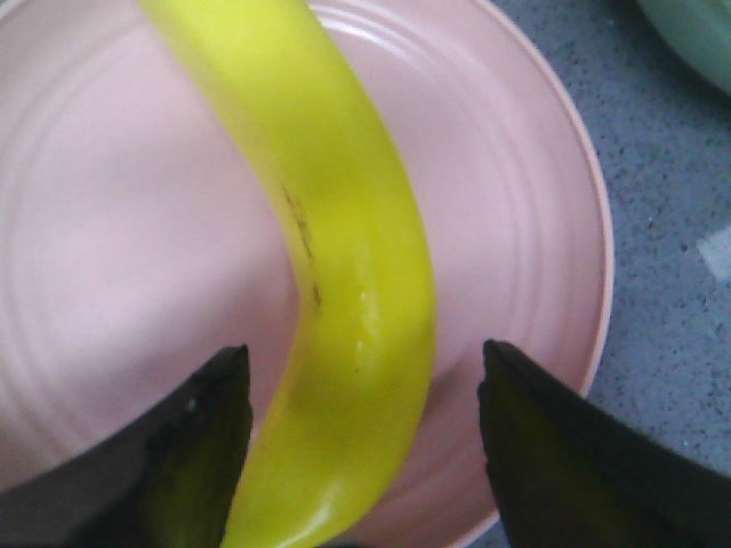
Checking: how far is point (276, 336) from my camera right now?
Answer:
Approximately 0.174 meters.
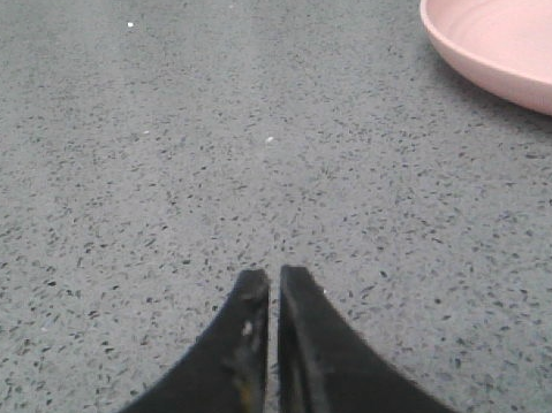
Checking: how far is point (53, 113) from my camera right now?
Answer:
Approximately 0.308 meters.
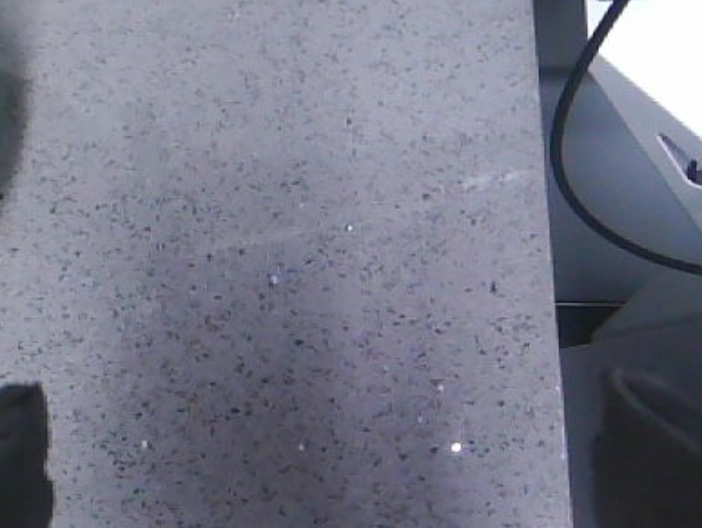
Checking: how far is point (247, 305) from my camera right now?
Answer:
Approximately 0.334 meters.
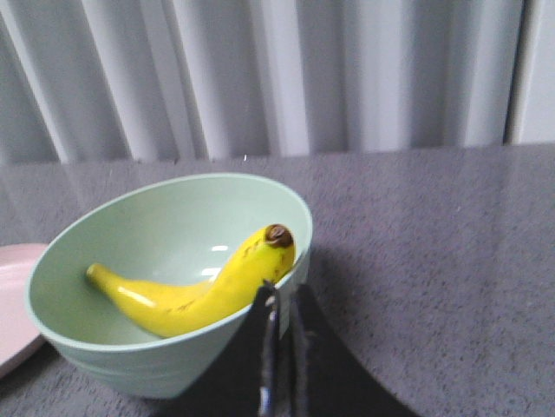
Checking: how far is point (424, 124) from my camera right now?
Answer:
Approximately 0.607 meters.
